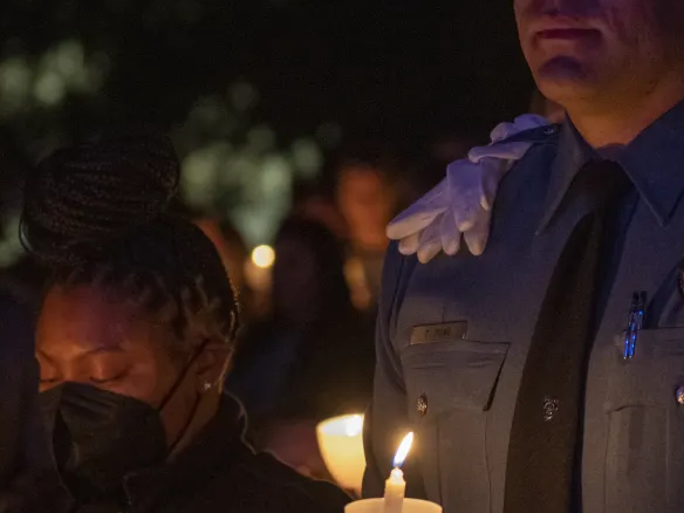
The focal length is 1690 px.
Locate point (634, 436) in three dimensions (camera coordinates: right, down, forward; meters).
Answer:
(0.49, 0.30, 2.84)

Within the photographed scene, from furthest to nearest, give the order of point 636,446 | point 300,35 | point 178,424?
point 300,35 > point 178,424 > point 636,446

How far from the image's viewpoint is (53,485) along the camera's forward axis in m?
4.31

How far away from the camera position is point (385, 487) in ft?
9.43

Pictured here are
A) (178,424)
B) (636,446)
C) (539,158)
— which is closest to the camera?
(636,446)

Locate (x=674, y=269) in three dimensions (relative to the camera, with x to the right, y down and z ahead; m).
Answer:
(0.58, 0.02, 2.93)

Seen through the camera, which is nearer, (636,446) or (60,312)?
(636,446)

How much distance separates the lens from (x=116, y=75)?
3849 cm

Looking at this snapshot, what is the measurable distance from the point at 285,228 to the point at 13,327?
182 cm

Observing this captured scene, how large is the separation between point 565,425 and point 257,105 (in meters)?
33.3

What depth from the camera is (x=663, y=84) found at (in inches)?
122

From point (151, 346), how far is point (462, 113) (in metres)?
26.2

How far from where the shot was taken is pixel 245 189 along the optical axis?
3795 cm

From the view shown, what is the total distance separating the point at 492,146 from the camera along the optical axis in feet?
11.4

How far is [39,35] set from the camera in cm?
3808

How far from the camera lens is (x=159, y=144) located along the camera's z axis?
4.54 meters

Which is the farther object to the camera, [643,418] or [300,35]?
[300,35]

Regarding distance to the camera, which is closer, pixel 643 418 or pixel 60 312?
pixel 643 418

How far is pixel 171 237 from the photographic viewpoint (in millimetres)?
4399

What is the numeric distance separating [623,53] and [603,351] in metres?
0.55

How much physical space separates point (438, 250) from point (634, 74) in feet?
1.79

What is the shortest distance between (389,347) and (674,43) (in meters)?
0.85

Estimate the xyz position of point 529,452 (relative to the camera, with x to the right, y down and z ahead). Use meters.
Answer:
(0.33, 0.34, 2.96)
